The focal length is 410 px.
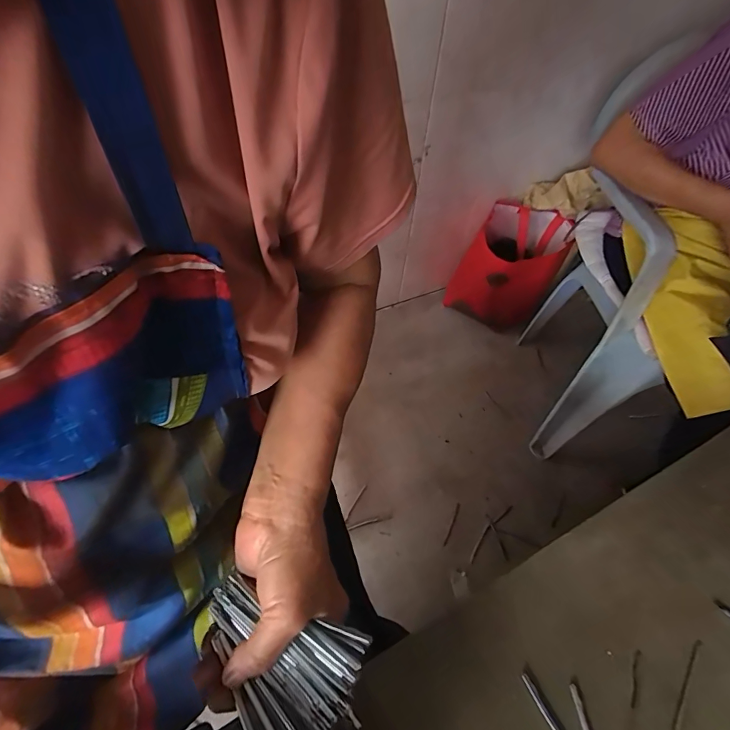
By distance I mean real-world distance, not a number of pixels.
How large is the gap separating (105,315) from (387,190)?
0.639 feet

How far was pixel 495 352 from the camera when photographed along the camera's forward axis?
1.228 m

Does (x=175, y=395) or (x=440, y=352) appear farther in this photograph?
(x=440, y=352)

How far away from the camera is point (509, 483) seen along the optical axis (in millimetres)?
1013

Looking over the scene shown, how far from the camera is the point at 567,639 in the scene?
0.382m

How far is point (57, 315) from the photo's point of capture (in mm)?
142

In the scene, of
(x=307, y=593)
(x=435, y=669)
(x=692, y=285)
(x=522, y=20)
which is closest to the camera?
(x=307, y=593)

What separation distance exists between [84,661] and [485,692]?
1.093ft

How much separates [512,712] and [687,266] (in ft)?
2.301

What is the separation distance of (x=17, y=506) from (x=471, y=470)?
0.924m

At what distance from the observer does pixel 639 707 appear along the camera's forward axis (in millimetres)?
357

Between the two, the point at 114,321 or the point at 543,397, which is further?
the point at 543,397

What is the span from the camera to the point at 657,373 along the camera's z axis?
2.338 feet

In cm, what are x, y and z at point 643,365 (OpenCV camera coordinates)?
(49.8, 0.1, 73.4)

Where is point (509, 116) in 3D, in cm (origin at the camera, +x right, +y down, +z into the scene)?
(32.3, -55.7, 91.9)

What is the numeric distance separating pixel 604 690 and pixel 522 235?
3.282 feet

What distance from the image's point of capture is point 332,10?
0.539 ft

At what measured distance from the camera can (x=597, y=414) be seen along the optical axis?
33.78 inches

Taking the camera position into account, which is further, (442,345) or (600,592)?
(442,345)

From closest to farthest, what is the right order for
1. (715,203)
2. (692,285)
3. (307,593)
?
(307,593)
(715,203)
(692,285)

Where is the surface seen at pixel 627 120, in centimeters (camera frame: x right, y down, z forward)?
(40.1, -37.3, 62.7)

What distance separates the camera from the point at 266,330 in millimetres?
241

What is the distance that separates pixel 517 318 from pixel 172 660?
3.247ft
